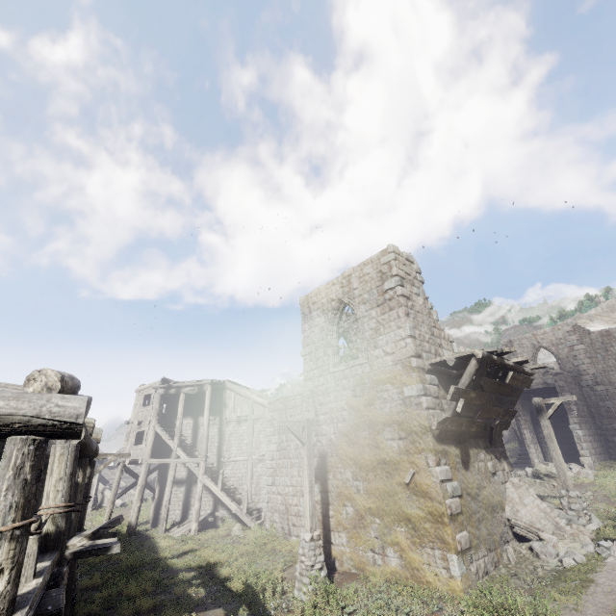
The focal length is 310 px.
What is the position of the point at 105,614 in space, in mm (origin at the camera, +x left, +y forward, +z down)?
(6445, 9797, 9751)

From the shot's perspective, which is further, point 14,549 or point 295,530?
point 295,530

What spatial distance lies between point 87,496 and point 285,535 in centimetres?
994

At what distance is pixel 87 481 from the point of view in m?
8.96

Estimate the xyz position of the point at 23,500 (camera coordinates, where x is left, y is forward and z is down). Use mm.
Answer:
(3299, 3572, 2227)

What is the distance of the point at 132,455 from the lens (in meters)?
23.2

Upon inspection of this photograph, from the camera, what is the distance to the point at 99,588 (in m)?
11.8

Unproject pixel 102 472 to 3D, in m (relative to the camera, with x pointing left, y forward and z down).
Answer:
(21.91, 32.84, 17.50)

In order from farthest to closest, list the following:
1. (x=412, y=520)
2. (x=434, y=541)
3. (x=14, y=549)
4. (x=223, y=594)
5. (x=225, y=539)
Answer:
(x=225, y=539), (x=223, y=594), (x=412, y=520), (x=434, y=541), (x=14, y=549)

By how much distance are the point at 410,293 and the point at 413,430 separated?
5.21 m

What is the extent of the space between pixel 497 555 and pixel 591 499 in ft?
31.3

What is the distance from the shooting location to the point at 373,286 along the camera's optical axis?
13.0 metres

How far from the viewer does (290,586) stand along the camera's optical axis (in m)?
10.5

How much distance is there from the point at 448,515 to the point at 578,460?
2389 centimetres

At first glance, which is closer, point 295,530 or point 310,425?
point 310,425

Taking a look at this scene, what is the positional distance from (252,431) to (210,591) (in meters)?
12.6

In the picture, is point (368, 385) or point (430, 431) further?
point (368, 385)

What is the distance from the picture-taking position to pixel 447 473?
9438mm

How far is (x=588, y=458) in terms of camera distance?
66.1 ft

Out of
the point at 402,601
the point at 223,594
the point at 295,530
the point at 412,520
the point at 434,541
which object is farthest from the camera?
the point at 295,530

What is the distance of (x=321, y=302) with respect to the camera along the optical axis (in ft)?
50.2

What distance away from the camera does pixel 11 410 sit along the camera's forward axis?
3857mm

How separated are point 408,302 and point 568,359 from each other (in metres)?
23.7
